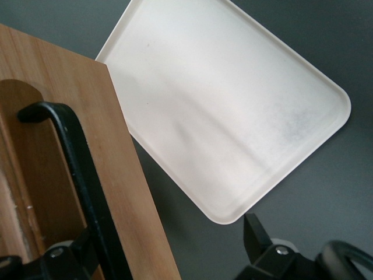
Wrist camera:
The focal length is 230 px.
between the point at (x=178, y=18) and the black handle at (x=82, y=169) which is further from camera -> The point at (x=178, y=18)
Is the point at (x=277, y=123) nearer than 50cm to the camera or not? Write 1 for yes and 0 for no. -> 1
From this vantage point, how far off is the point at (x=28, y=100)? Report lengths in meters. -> 0.144m
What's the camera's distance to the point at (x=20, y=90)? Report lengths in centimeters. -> 14.1cm
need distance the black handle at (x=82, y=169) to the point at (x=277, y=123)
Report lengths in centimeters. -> 28.3cm
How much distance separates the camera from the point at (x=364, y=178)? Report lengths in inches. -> 11.6in
